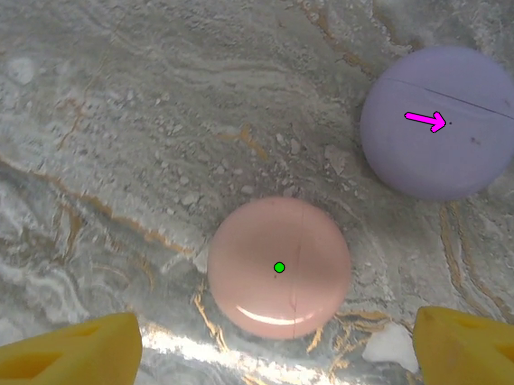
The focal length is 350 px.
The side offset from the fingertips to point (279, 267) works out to 1 mm right.
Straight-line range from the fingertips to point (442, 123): 78 mm.
